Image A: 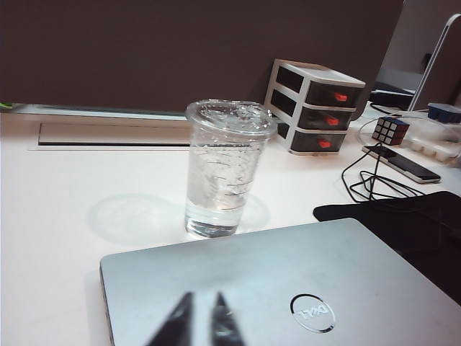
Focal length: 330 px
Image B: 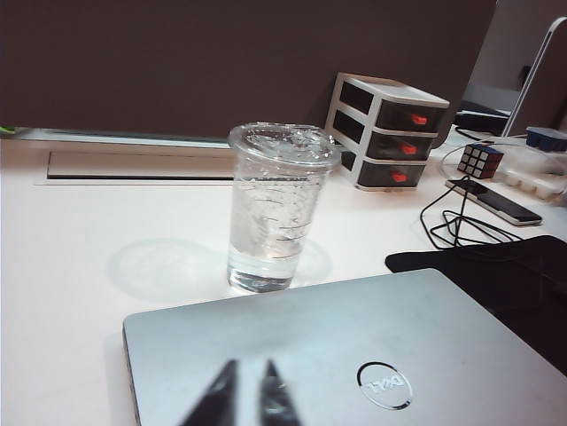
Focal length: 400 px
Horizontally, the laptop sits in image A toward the right.
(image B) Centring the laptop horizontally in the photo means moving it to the left.
